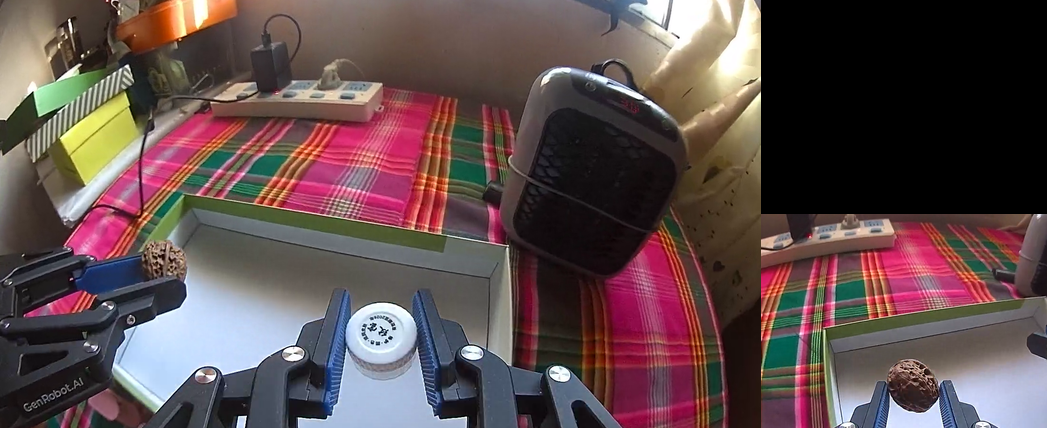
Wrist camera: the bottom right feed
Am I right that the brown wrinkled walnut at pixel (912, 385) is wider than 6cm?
no
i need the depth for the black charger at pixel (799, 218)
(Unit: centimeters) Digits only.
25.1
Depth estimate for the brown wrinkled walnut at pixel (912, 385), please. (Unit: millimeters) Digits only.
100
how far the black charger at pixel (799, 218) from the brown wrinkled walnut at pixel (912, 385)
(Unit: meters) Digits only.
0.308
